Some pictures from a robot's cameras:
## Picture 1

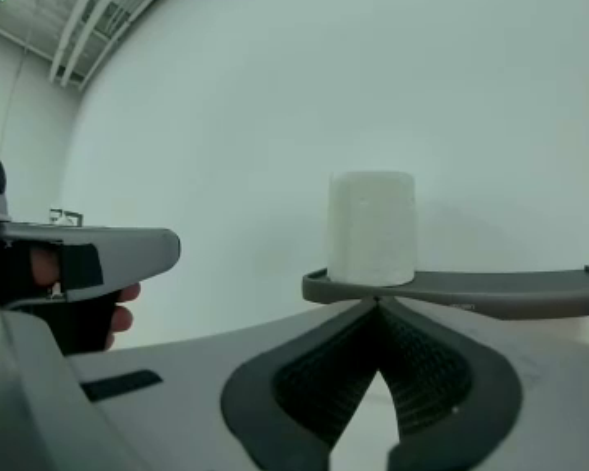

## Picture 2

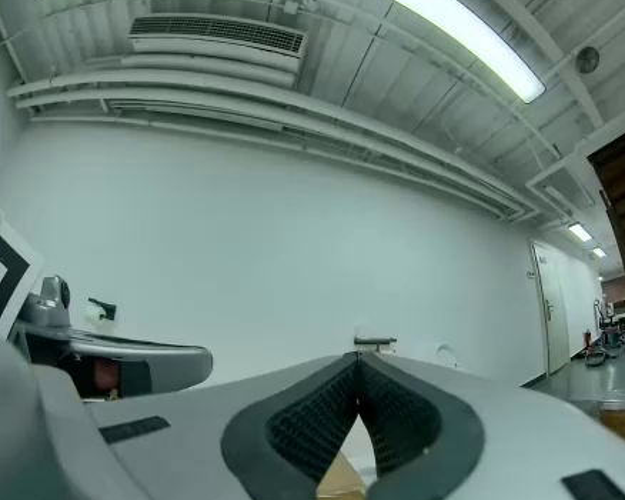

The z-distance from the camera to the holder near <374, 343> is 143.4cm.
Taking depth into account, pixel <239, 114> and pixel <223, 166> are 45.2cm apart.
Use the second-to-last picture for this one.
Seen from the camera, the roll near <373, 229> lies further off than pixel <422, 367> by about 13.0cm.
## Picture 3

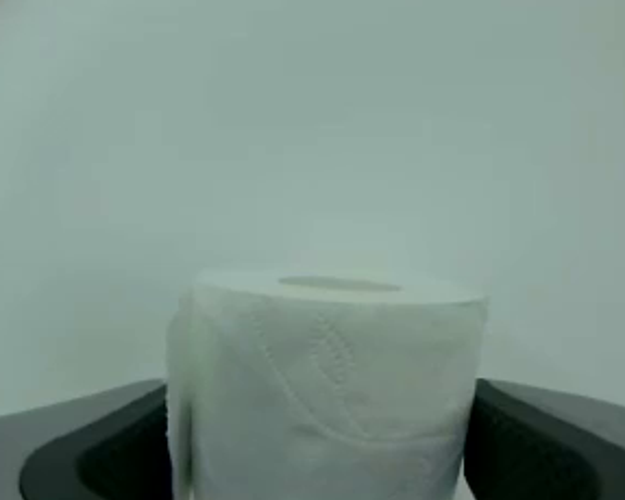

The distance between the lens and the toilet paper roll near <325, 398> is 6.9cm.
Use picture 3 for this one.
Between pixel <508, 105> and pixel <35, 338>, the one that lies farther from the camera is pixel <35, 338>.
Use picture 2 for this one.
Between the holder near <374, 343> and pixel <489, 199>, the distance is 237.9cm.
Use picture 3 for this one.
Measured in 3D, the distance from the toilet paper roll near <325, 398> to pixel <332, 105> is 16.8cm.
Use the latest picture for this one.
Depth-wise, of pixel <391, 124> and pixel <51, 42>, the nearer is pixel <391, 124>.
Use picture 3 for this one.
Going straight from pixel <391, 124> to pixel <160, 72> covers 20.6cm.
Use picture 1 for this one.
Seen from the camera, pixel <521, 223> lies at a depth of 19.8cm.
